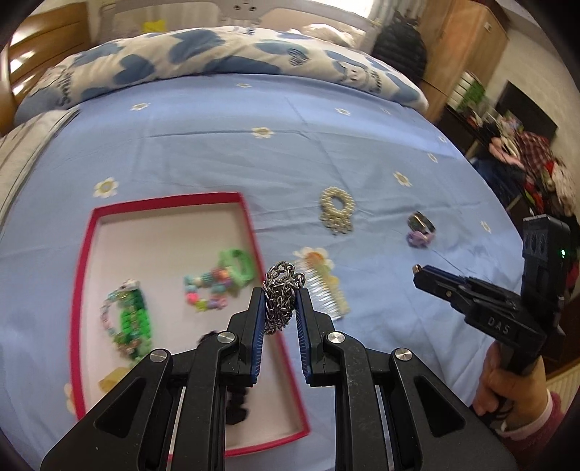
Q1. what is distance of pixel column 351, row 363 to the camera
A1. Roughly 0.064 metres

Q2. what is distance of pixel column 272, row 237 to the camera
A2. Roughly 0.290 metres

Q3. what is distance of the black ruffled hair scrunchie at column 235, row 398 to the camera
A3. Roughly 0.153 metres

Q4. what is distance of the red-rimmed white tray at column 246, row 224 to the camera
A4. Roughly 0.272 metres

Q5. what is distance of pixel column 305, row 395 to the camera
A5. Roughly 0.178 metres

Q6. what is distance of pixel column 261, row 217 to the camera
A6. Roughly 0.305 metres

